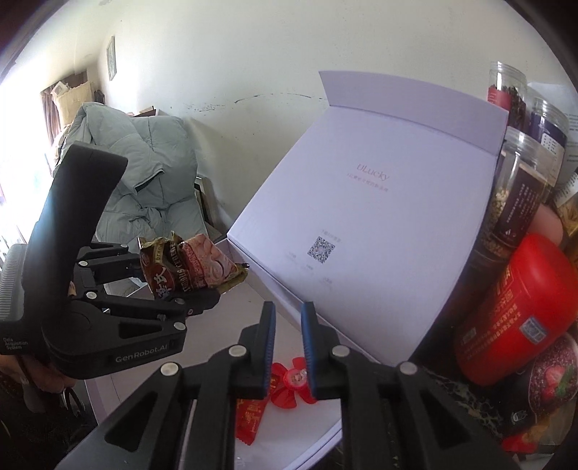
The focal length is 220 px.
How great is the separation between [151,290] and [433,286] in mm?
211

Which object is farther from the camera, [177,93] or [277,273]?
[177,93]

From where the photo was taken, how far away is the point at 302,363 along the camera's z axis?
188 millimetres

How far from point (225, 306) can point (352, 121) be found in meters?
0.268

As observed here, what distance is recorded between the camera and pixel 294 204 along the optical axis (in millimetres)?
222

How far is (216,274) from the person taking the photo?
0.175 m

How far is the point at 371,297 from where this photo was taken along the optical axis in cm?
16.0

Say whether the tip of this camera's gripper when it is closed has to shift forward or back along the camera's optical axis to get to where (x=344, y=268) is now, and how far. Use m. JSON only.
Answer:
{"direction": "forward", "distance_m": 0.049}

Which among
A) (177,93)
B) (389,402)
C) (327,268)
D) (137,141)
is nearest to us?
(389,402)

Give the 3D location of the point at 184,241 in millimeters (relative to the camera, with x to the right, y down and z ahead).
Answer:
(-75, -6, 151)

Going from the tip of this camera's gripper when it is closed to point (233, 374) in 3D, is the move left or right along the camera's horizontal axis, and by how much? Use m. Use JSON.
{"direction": "left", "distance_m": 0.020}

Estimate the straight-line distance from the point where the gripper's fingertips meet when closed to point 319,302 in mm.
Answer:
57

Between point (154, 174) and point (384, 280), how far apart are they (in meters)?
0.664

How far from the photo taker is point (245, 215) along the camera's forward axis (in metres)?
0.252

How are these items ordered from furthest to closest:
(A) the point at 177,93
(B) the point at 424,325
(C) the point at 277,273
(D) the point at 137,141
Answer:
(A) the point at 177,93 > (D) the point at 137,141 > (C) the point at 277,273 > (B) the point at 424,325

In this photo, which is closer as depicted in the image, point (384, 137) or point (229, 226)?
point (384, 137)

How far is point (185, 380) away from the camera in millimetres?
62

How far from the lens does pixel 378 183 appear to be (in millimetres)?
186

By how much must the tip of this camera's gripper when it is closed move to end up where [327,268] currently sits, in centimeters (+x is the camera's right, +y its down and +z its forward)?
(3.3, -2.2, 5.6)

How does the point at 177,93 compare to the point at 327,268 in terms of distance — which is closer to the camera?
the point at 327,268

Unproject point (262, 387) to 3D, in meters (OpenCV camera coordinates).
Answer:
(-0.008, 0.046, 0.065)

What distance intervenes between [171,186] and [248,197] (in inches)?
11.00

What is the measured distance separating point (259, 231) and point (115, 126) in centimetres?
68.9

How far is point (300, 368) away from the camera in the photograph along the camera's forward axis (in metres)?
0.181

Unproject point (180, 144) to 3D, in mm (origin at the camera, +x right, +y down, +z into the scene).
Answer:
(-362, -359, 630)

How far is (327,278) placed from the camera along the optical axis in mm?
183

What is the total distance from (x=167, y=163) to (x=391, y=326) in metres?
0.731
